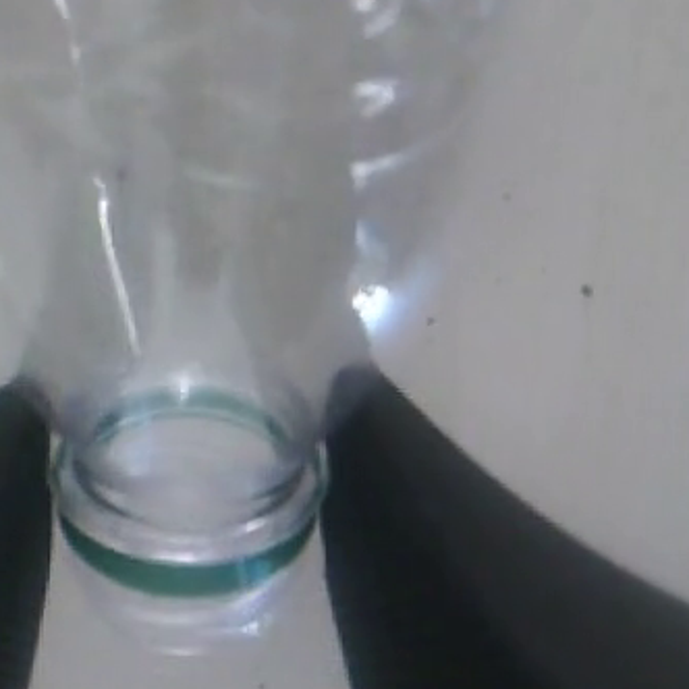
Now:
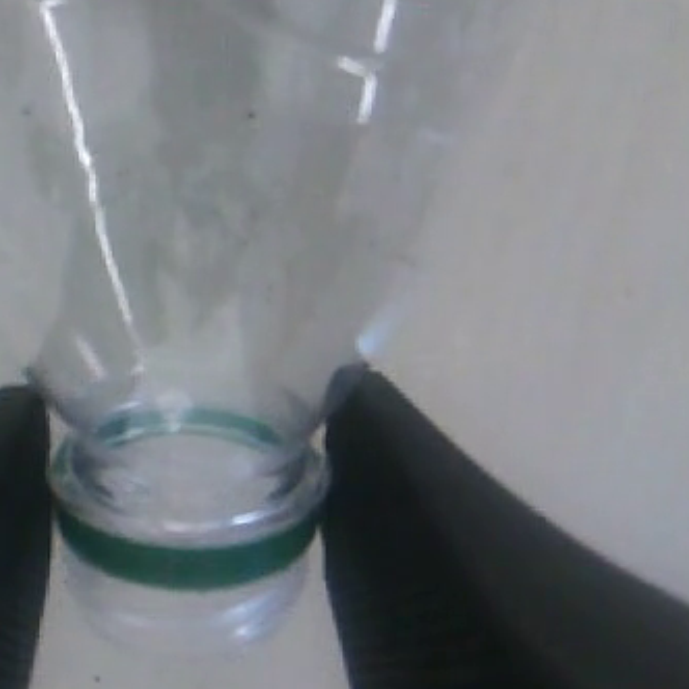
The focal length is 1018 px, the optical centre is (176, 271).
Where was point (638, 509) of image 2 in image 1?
out of view
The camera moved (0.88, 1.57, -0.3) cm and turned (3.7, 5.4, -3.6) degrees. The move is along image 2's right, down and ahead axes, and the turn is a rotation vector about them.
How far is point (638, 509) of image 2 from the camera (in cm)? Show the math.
Match in image 1: out of view, so can't triangulate
Estimated depth ~ 16.6 cm
